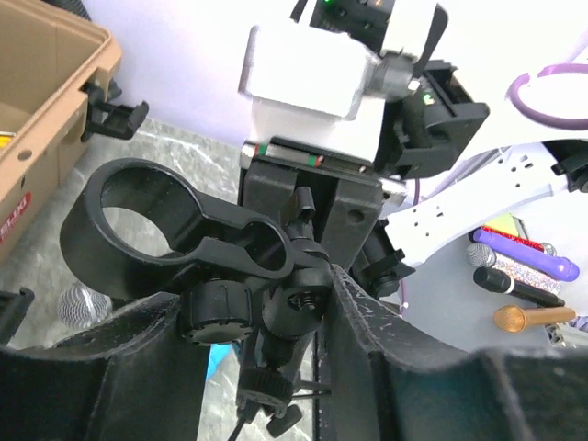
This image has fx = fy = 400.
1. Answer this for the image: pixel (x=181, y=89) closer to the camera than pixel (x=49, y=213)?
No.
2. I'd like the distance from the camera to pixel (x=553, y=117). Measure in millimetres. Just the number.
306
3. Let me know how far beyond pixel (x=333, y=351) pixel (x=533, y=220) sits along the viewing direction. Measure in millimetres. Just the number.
943
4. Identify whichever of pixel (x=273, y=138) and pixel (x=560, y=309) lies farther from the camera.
pixel (x=560, y=309)
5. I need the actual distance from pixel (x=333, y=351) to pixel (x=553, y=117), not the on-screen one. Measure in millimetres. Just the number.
289
